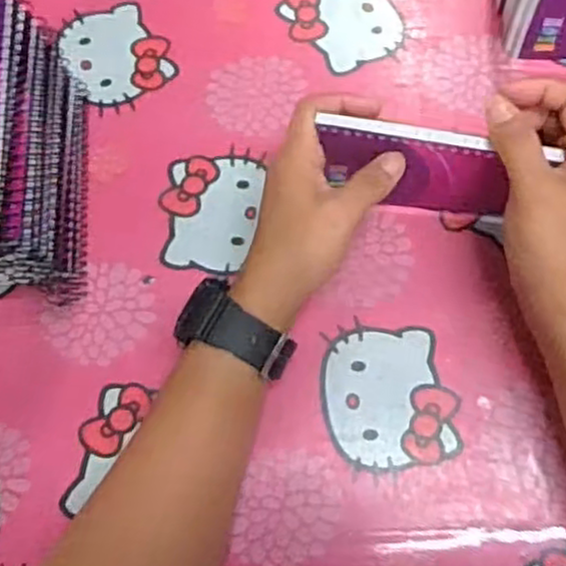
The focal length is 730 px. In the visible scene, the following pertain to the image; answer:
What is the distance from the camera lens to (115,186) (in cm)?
46.5

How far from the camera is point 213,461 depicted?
378 millimetres

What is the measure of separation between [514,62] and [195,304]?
0.276 metres

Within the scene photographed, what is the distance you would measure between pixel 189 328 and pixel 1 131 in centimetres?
13.5

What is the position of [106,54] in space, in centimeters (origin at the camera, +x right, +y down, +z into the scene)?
(-12.4, -16.0, 49.7)

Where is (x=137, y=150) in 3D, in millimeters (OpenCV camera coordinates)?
(-96, -88, 475)

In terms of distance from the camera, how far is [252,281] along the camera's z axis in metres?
0.372

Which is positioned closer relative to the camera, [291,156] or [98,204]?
[291,156]

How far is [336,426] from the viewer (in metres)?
0.423

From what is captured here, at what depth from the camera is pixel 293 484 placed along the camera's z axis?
16.36 inches

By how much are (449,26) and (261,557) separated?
14.07 inches

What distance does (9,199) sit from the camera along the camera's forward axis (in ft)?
1.155

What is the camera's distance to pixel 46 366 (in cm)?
43.9

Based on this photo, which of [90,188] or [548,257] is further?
[90,188]

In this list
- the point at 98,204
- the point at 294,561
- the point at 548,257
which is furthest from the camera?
the point at 98,204

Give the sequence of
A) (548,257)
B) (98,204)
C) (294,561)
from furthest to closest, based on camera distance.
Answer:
(98,204), (294,561), (548,257)

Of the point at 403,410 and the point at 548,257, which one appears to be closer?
the point at 548,257

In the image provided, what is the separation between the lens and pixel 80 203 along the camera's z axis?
45.6cm

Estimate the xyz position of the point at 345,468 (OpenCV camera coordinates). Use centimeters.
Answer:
(3.4, 10.1, 41.6)

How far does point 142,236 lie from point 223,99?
110 millimetres

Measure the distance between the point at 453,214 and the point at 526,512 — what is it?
0.566 ft

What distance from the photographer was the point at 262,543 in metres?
0.408

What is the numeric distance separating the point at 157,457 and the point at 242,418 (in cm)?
4.7
